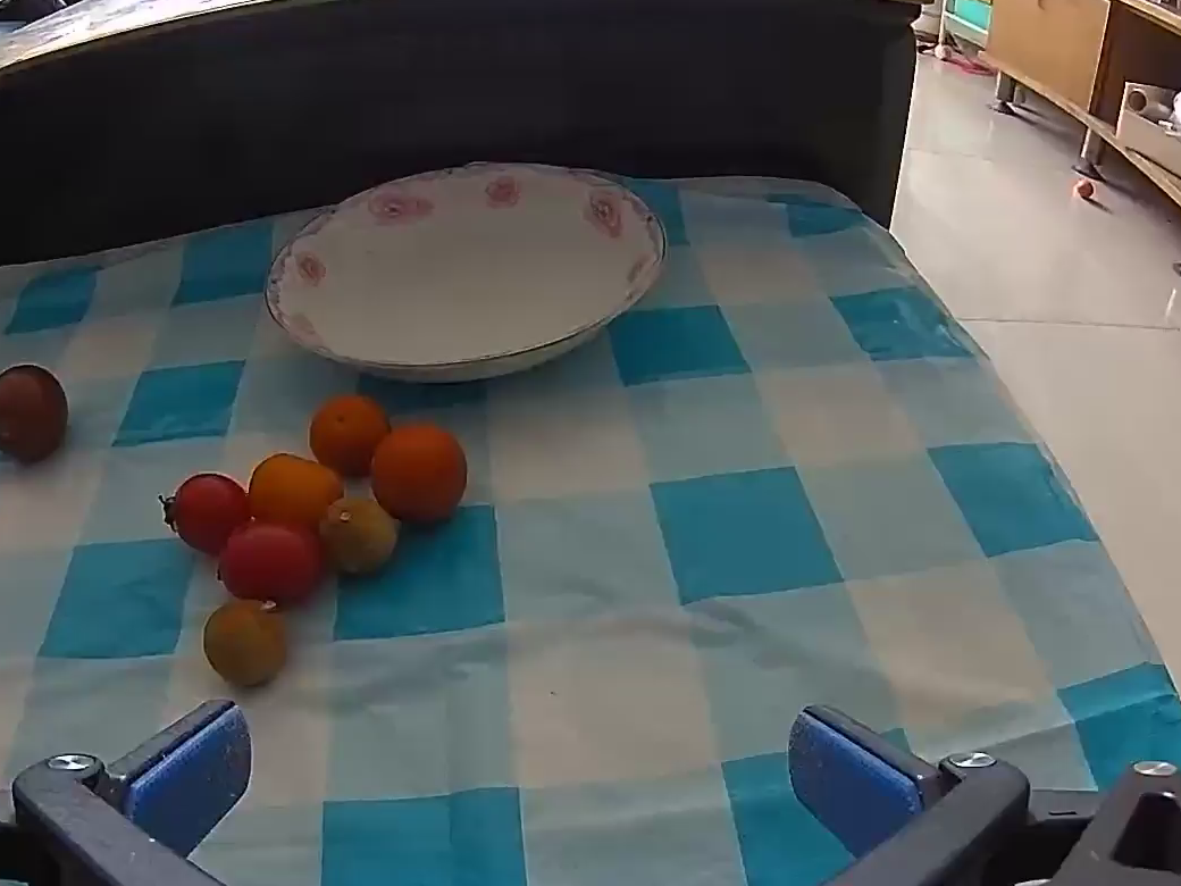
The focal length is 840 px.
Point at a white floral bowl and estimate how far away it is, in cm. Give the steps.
Pixel: (459, 272)
Endpoints: (268, 306), (665, 240)
Span in the image = √((665 − 268)² + (306 − 240)²) = 402 px
Real span ≈ 17.4 cm
Distance from the camera = focal length × real span ÷ span in the image = 840 × 17.4 ÷ 402 = 36.4 cm
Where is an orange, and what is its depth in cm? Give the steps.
Pixel: (421, 471)
Endpoints: (419, 424), (419, 523)
Span in the image = 523 − 424 = 99 px
Real span ≈ 3.3 cm
Distance from the camera = focal length × real span ÷ span in the image = 840 × 3.3 ÷ 99 = 28.0 cm
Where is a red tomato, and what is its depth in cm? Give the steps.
Pixel: (270, 565)
Endpoints: (267, 600), (278, 524)
Span in the image = √((278 − 267)² + (600 − 524)²) = 77 px
Real span ≈ 2.4 cm
Distance from the camera = focal length × real span ÷ span in the image = 840 × 2.4 ÷ 77 = 26.2 cm
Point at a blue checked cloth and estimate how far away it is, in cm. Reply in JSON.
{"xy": [775, 498], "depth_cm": 28.3}
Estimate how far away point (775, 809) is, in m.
0.203
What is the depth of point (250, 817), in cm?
21.2
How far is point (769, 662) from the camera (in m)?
0.236
